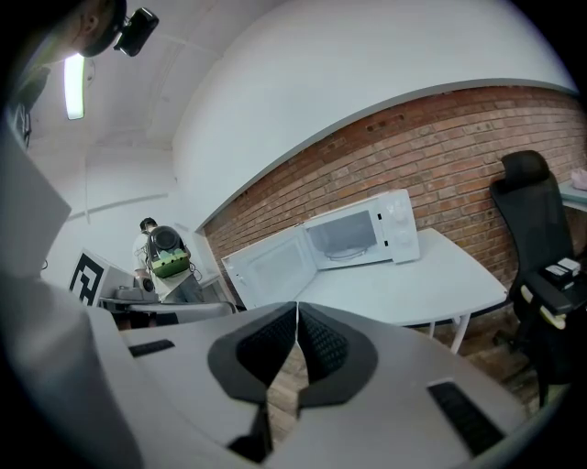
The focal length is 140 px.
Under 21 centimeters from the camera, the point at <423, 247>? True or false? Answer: False.
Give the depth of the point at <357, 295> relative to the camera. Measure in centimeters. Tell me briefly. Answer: Seen from the camera, the point at <357, 295> lies at a depth of 40.4 centimeters.
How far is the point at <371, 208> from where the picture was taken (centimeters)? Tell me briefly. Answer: From where the picture was taken, the point at <371, 208> is about 45.8 centimeters away.
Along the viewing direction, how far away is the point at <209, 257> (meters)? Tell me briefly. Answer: From the lens, the point at <209, 257> is about 2.063 meters away.
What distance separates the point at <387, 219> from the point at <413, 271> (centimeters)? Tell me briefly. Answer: The Euclidean distance from the point at <387, 219> to the point at <413, 271> measures 19.5 centimeters.
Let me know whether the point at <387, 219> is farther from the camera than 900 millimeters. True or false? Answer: False.
